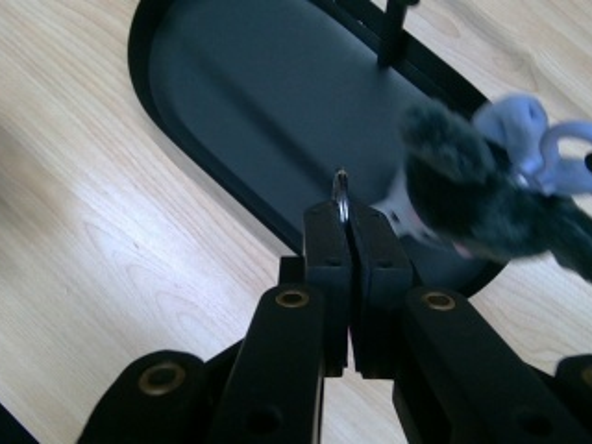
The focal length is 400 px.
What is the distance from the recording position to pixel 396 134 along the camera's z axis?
0.28 metres

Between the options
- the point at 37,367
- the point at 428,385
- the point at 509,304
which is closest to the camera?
the point at 428,385

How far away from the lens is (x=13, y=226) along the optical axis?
307mm

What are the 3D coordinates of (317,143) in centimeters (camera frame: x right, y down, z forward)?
(1.5, -5.6, 28.6)

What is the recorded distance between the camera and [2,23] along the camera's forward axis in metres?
0.32

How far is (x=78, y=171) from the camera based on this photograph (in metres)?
0.30

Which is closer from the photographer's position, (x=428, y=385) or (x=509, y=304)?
(x=428, y=385)

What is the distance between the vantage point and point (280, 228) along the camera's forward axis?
28.4cm

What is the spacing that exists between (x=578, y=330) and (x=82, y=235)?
35.7 centimetres

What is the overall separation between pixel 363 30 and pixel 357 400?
0.851 ft

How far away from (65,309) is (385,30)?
0.30m

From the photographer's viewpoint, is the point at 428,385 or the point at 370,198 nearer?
the point at 428,385

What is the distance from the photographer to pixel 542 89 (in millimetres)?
277

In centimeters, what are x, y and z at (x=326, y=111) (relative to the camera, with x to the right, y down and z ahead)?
(2.2, -7.9, 28.6)

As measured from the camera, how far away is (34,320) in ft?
0.98

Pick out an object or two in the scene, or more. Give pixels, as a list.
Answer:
- pale lilac clasp [550, 165]

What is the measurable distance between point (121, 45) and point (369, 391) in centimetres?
31.2

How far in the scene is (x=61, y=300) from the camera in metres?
0.30
